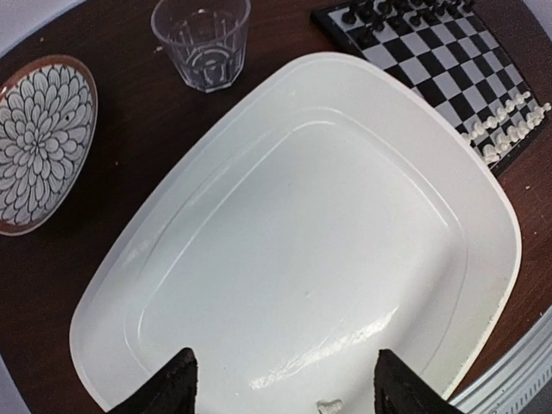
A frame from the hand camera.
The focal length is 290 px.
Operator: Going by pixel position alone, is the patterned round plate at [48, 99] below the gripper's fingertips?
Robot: No.
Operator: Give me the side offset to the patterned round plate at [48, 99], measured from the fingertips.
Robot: 28.2 centimetres left.
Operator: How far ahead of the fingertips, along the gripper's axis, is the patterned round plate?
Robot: 21.6 centimetres.
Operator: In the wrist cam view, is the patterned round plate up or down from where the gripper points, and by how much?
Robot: 11.0 centimetres up.
